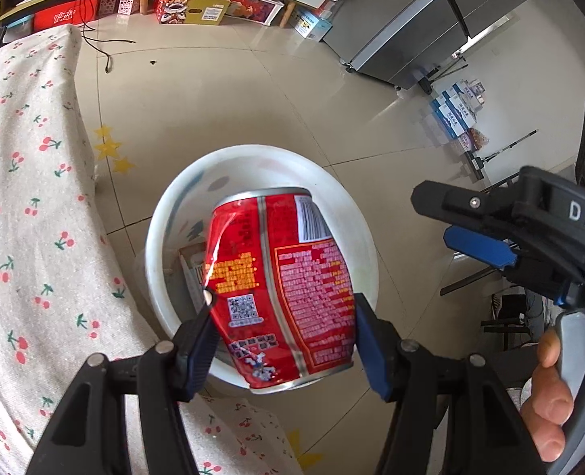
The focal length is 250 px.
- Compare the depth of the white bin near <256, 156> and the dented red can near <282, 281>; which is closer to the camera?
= dented red can
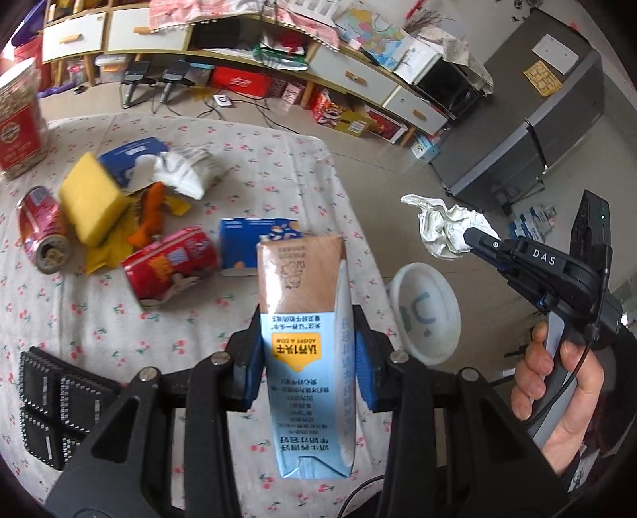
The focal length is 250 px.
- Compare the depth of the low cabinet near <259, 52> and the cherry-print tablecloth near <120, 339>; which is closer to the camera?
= cherry-print tablecloth
